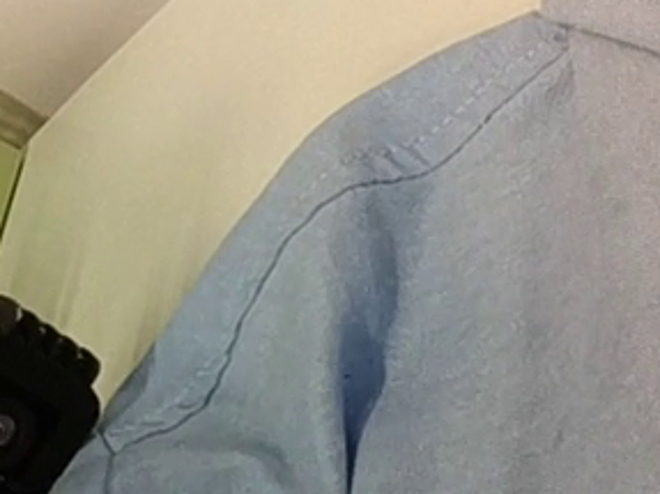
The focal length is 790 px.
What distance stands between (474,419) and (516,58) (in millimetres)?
60

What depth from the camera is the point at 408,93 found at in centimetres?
13.6

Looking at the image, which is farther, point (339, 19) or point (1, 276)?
point (1, 276)

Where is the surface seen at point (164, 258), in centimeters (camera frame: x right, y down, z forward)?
(-4.6, 0.3, 21.7)

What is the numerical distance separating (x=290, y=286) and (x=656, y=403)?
62mm

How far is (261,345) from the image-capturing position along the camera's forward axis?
0.13 metres

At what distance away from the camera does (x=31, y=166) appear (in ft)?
1.22

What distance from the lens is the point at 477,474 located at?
10.0 cm

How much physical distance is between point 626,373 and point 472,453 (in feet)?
0.08

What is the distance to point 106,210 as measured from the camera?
26.5cm

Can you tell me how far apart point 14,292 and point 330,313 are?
0.23 metres

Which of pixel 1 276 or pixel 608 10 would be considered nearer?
pixel 608 10

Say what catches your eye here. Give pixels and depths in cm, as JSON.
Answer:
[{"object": "shirt", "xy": [548, 460], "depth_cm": 9.4}]

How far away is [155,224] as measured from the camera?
9.10 inches

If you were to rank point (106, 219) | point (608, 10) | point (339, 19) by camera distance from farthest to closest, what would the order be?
1. point (106, 219)
2. point (339, 19)
3. point (608, 10)

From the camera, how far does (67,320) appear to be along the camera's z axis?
0.828 ft

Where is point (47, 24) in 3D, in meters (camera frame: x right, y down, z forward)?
(-0.131, -0.111, 0.356)

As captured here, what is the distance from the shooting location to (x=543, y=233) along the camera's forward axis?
111 mm
